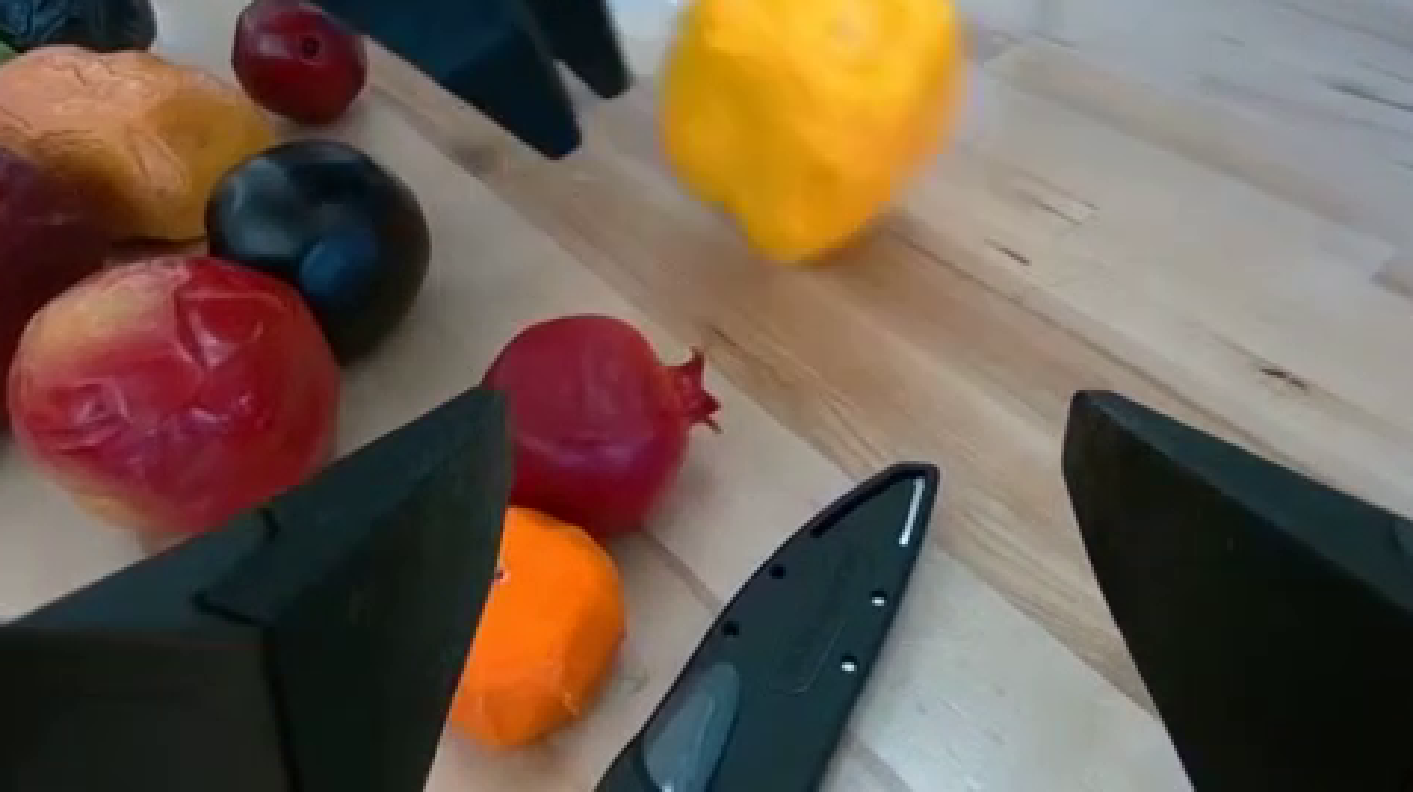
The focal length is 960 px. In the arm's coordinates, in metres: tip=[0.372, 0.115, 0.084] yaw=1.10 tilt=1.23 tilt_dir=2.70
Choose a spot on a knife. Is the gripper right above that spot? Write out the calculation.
Knife: at (743, 731)
Spot straight below the gripper: (802, 752)
Offset right in the picture: about -0.010 m
Offset up in the picture: about 0.004 m
Picture right, in the arm's axes = (cos(yaw), sin(yaw)) = (cos(1.10), sin(1.10)) = (0.454, 0.891)
Picture up, in the arm's axes = (-sin(yaw), cos(yaw)) = (-0.891, 0.454)
Move = offset right * picture right + offset up * picture up = -0.010 * (0.454, 0.891) + 0.004 * (-0.891, 0.454) = (-0.008, -0.007) m
Target = tip + move = (0.372, 0.115) + (-0.008, -0.007) = (0.364, 0.108) m
Distance to move = sqrt((-0.008)^2 + (-0.007)^2) = 0.011 m
Lined up (within 0.02 m)? 0.011 < 0.02, so yes
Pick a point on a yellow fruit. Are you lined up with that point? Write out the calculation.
Yellow fruit: at (814, 57)
Spot straight below the gripper: (802, 752)
Offset right in the picture: about 0.014 m
Offset up in the picture: about 0.137 m
Picture right, in the arm's axes = (cos(yaw), sin(yaw)) = (cos(1.10), sin(1.10)) = (0.454, 0.891)
Picture up, in the arm's axes = (-sin(yaw), cos(yaw)) = (-0.891, 0.454)
Move = offset right * picture right + offset up * picture up = 0.014 * (0.454, 0.891) + 0.137 * (-0.891, 0.454) = (-0.116, 0.075) m
Target = tip + move = (0.372, 0.115) + (-0.116, 0.075) = (0.256, 0.190) m
Distance to move = sqrt((-0.116)^2 + 0.075^2) = 0.138 m
Lined up (within 0.02 m)? 0.138 >= 0.02, so no
